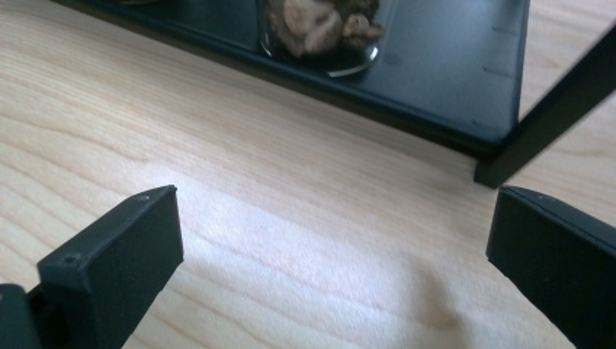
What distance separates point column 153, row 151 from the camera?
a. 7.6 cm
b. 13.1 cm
b
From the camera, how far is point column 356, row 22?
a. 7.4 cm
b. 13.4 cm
b
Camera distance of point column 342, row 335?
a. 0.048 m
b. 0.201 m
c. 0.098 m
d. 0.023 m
c
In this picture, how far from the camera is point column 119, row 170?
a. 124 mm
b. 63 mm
a
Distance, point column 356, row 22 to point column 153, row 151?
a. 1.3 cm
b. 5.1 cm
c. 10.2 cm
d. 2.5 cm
c
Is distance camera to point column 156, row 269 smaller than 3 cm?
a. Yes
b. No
b
